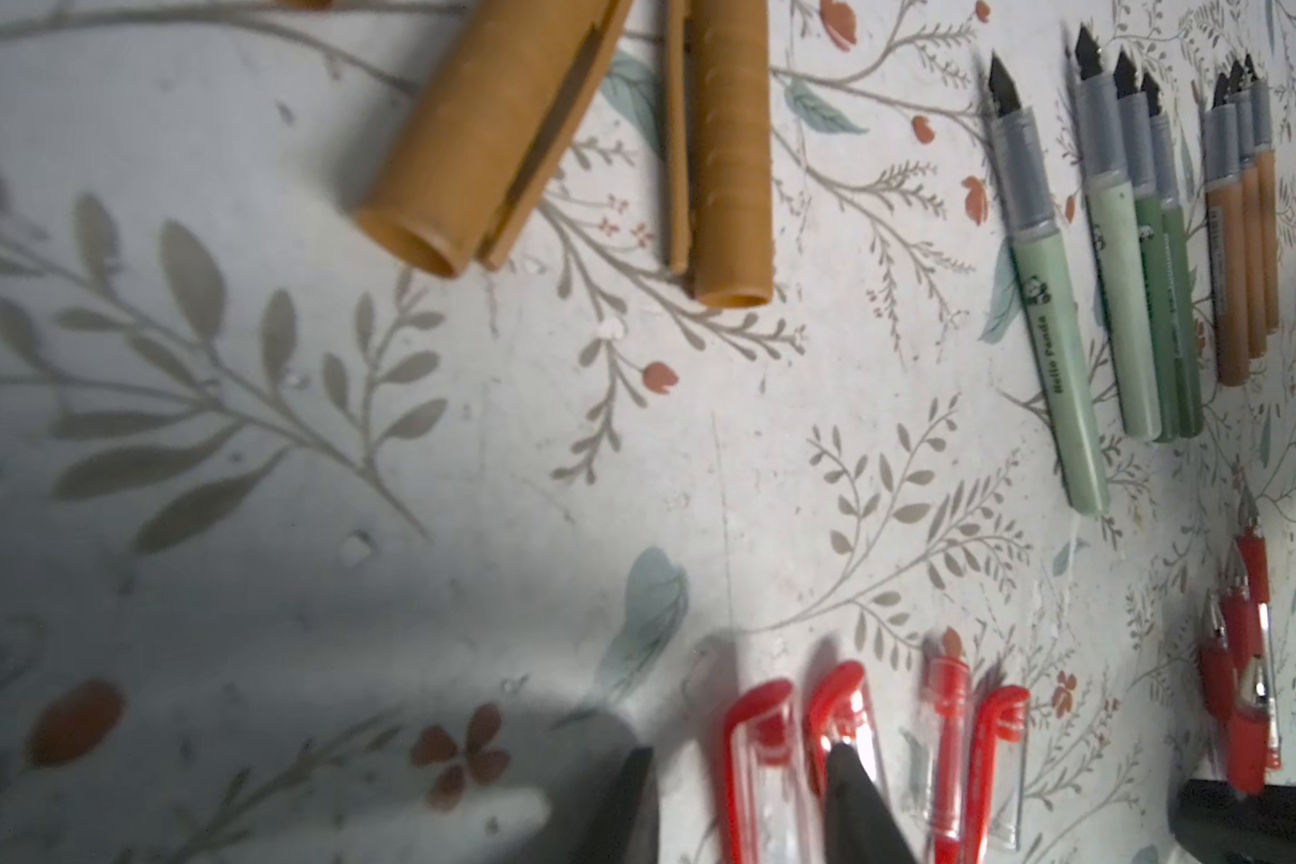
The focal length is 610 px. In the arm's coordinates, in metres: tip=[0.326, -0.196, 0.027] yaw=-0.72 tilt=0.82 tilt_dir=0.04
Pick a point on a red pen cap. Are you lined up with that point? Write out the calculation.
Red pen cap: at (837, 716)
Going straight down, the gripper lands at: (702, 753)
Error right in the image ≈ 0.027 m
Error up in the image ≈ 0.001 m
Image right, in the arm's axes = (cos(yaw), sin(yaw)) = (cos(-0.72), sin(-0.72)) = (0.752, -0.659)
Image up, in the arm's axes = (-sin(yaw), cos(yaw)) = (0.659, 0.752)
Move = error right × image right + error up × image up = 0.027 × (0.752, -0.659) + 0.001 × (0.659, 0.752) = (0.021, -0.017) m
New position = tip + move = (0.326, -0.196) + (0.021, -0.017) = (0.347, -0.213) m
Length of the move = √(0.021² + (-0.017)²) = 0.027 m
Lined up (within 0.02 m)? 0.027 ≥ 0.02, so no
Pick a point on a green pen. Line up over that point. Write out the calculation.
Green pen: at (1028, 205)
Going straight down, the gripper lands at: (702, 753)
Error right in the image ≈ 0.093 m
Error up in the image ≈ 0.108 m
Image right, in the arm's axes = (cos(yaw), sin(yaw)) = (cos(-0.72), sin(-0.72)) = (0.752, -0.659)
Image up, in the arm's axes = (-sin(yaw), cos(yaw)) = (0.659, 0.752)
Move = error right × image right + error up × image up = 0.093 × (0.752, -0.659) + 0.108 × (0.659, 0.752) = (0.141, 0.020) m
New position = tip + move = (0.326, -0.196) + (0.141, 0.020) = (0.467, -0.176) m
Length of the move = √(0.141² + 0.020²) = 0.142 m
Lined up to begin with (within 0.02 m)? 0.142 ≥ 0.02, so no
